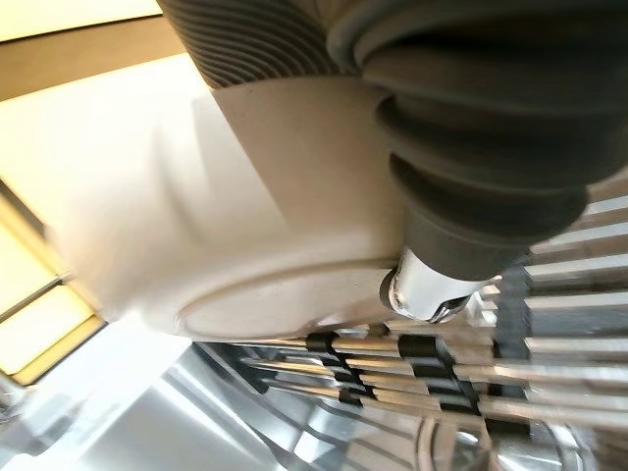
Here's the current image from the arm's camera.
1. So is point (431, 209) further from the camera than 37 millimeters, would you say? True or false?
True
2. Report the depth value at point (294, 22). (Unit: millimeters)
I'd estimate 76 millimeters.
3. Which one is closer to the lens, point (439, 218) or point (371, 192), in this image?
point (439, 218)
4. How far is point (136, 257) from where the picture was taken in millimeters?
163 millimeters from the camera.
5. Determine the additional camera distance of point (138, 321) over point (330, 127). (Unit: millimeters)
Approximately 56 millimeters.
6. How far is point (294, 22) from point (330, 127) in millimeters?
Looks like 46 millimeters.
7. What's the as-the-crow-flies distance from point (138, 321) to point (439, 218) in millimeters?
They're about 173 millimeters apart.
